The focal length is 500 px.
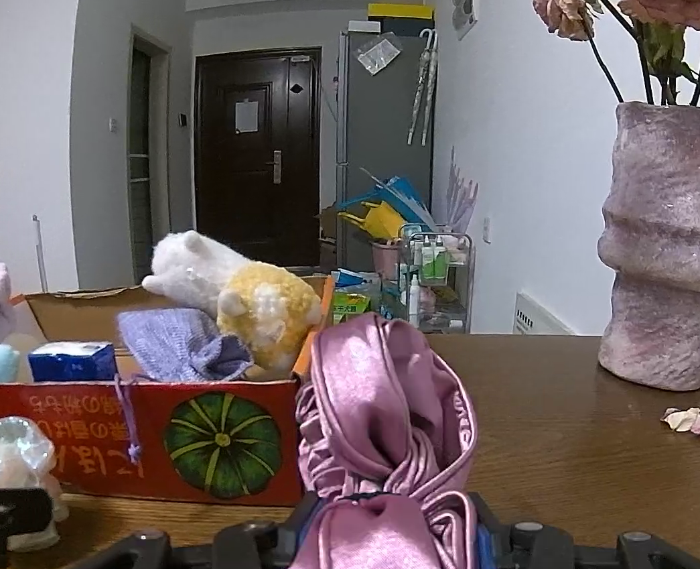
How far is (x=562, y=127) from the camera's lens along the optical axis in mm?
1071

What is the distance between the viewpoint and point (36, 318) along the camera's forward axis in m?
0.448

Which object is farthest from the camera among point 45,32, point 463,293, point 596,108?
point 45,32

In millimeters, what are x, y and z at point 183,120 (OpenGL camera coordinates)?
(-1503, 1531, -4212)

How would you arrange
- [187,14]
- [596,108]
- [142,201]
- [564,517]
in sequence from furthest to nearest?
[187,14] > [142,201] > [596,108] > [564,517]

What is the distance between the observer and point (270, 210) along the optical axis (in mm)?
4637

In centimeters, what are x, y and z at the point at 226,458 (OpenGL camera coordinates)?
(-6.0, -8.1, -22.3)

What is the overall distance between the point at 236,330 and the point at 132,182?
3655mm

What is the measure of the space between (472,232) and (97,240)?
217.8 centimetres

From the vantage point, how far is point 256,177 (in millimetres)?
4565

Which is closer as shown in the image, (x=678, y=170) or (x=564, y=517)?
(x=564, y=517)

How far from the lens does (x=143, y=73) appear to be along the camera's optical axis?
3478 millimetres

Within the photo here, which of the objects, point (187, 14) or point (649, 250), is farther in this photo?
point (187, 14)

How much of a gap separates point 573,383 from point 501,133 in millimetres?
1354

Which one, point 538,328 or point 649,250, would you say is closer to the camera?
point 649,250

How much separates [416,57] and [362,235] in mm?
1130

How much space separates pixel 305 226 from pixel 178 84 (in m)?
1.810

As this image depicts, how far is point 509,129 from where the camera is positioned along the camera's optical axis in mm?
1467

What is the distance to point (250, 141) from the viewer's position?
4.481m

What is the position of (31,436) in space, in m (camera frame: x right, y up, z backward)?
(-0.160, -0.065, -0.202)

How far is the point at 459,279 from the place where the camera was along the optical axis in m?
1.936

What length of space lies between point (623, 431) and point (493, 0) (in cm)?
172.7

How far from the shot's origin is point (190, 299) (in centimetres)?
31.1
